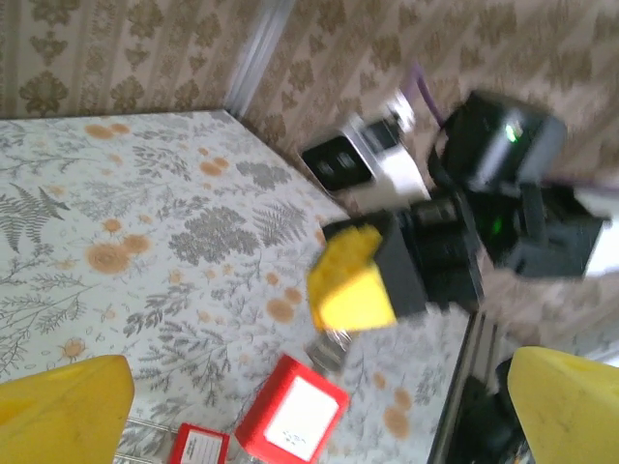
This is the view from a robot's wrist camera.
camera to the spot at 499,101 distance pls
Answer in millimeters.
approx. 255 millimeters

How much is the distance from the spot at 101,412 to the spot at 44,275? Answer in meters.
approx. 0.377 meters

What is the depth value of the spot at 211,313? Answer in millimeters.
approx. 450 millimeters

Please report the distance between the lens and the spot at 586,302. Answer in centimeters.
approx. 68.1 centimeters

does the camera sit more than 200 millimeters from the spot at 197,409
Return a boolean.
true

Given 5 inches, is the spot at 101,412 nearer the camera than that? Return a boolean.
true

